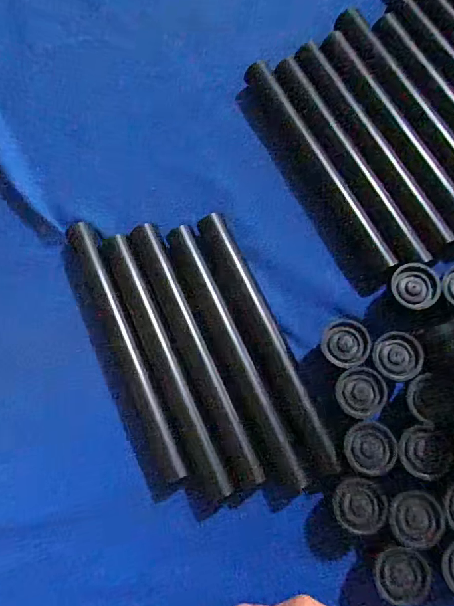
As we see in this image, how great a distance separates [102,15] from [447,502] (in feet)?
1.76

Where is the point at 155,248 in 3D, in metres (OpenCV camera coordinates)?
(-0.059, -0.045, 0.361)

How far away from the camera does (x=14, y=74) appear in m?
0.43

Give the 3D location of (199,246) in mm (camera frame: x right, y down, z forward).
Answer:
(-23, -47, 363)

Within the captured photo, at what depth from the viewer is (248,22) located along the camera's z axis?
1.347ft

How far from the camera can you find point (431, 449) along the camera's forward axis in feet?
0.97

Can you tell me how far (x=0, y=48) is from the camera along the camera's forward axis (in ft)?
1.44

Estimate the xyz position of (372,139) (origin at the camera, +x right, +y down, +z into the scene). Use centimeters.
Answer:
(12.5, -14.0, 37.7)

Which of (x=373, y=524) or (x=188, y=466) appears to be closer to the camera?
(x=373, y=524)

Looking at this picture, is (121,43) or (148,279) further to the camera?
(121,43)

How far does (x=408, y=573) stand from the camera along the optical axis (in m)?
0.28

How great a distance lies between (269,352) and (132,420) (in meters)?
0.12

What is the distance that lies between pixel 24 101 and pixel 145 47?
13.3 centimetres

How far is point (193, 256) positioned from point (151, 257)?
0.04m

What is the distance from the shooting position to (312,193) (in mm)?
378

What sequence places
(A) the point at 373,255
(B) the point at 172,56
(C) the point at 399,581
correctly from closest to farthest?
1. (C) the point at 399,581
2. (A) the point at 373,255
3. (B) the point at 172,56

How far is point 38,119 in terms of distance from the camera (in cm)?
43.1

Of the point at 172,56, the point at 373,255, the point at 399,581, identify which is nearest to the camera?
the point at 399,581

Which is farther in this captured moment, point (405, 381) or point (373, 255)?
point (373, 255)

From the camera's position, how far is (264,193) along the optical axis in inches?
15.48

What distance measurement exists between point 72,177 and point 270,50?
21.8 cm

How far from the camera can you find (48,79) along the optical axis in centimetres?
43.9

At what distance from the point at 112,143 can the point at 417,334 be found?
32.7cm
